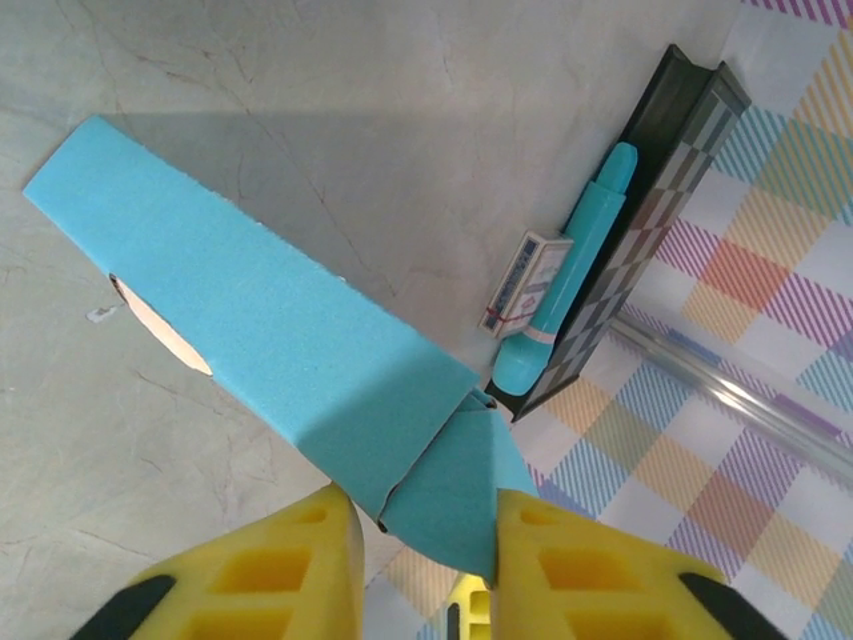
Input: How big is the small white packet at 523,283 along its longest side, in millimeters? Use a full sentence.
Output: The longest visible dimension of the small white packet at 523,283 is 87 millimeters.
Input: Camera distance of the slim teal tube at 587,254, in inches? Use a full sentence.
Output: The camera is separated from the slim teal tube at 587,254 by 17.2 inches.
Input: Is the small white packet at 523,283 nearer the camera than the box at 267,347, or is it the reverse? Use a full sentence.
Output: Of the small white packet at 523,283 and the box at 267,347, nearest the camera position is the box.
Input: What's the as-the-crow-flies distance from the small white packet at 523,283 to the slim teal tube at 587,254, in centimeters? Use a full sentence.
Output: The distance from the small white packet at 523,283 to the slim teal tube at 587,254 is 7.6 centimeters.
